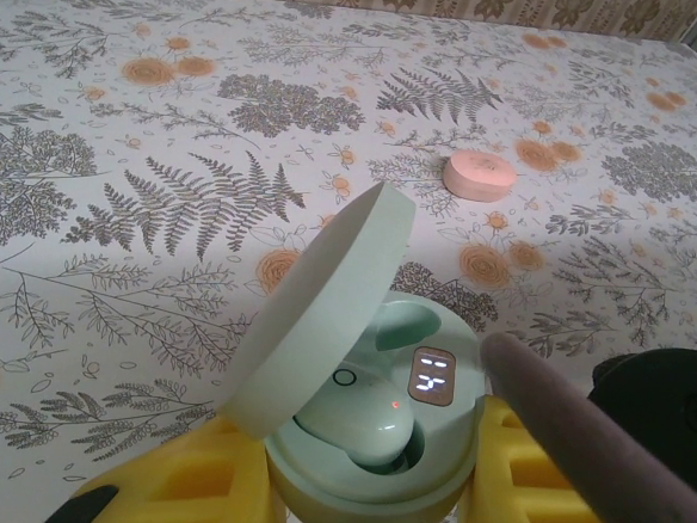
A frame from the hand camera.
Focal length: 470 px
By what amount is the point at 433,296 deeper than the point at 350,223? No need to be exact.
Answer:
238 mm behind.
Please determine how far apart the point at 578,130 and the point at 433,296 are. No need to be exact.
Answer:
Approximately 315 mm.
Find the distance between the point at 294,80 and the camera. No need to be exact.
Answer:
Close to 443 mm.
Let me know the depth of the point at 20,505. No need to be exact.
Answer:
205 mm or so.
